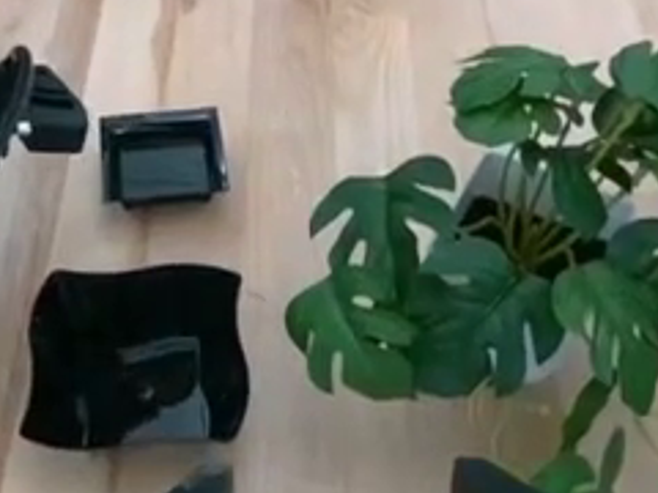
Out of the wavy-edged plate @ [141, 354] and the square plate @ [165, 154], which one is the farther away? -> Given the wavy-edged plate @ [141, 354] and the square plate @ [165, 154], the farther one from the lens is the square plate.
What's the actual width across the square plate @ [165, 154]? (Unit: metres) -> The physical width of the square plate @ [165, 154] comes out to 0.062 m.
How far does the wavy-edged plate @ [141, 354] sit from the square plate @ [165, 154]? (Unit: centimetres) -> Straight-line distance, the square plate @ [165, 154] to the wavy-edged plate @ [141, 354]: 13.6 cm.
